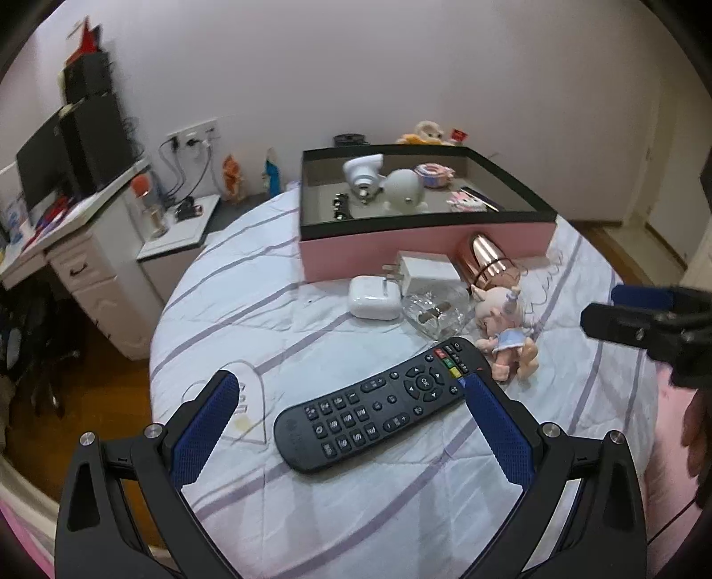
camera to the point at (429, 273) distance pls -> Approximately 22 centimetres.
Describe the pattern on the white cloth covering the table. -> Greyish-purple stripes
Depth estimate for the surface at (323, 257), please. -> Approximately 23 centimetres.
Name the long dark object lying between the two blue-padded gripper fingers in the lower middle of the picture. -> It is a black remote control.
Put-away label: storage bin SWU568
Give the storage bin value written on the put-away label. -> The storage bin is SWU568.
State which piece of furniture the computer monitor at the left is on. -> The white desk
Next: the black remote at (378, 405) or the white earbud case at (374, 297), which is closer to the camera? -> The black remote.
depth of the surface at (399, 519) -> Approximately 11 centimetres.
